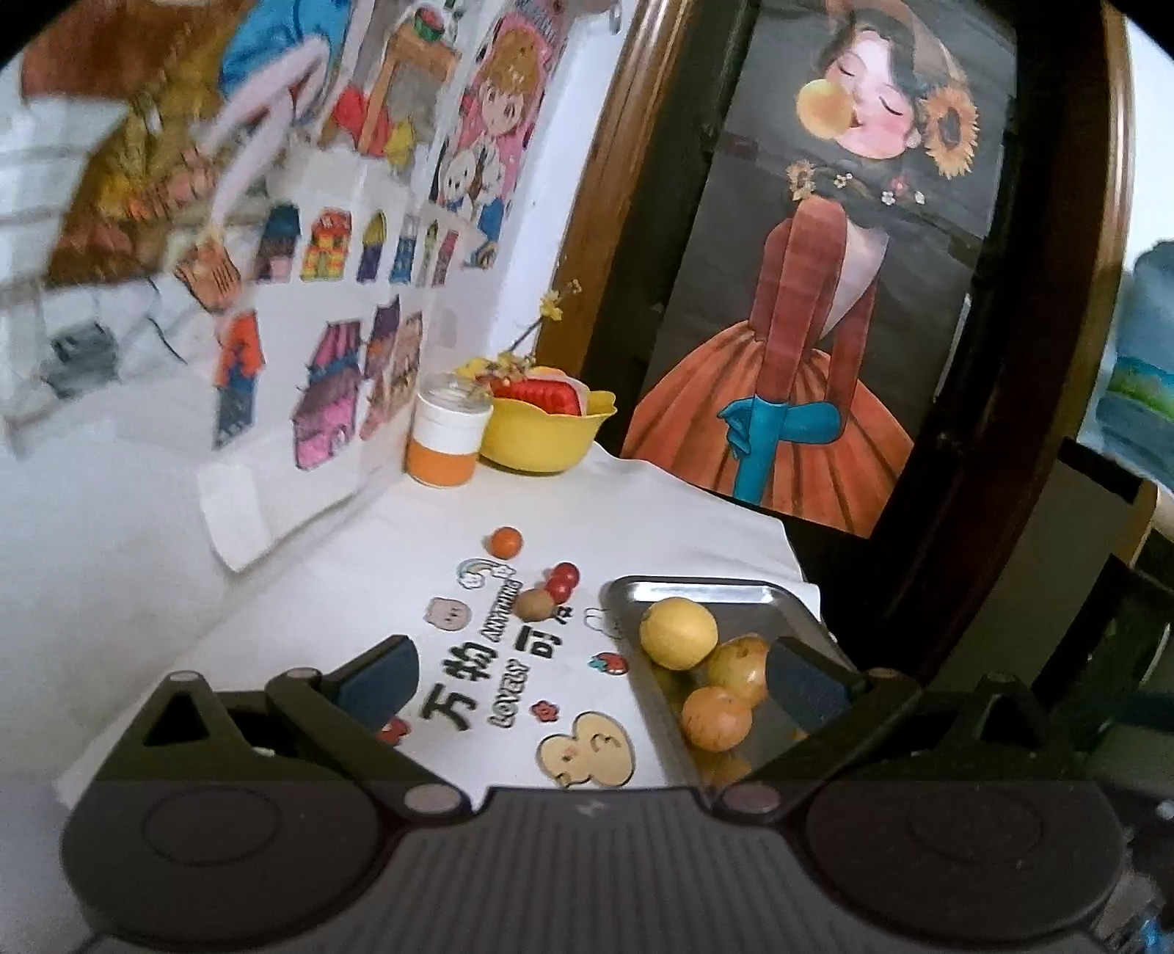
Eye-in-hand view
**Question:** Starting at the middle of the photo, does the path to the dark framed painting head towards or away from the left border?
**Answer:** away from

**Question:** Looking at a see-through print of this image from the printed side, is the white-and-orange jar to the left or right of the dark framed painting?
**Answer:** left

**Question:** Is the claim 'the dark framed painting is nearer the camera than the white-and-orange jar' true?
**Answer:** no

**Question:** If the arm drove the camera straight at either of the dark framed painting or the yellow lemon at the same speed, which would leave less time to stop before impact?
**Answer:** the yellow lemon

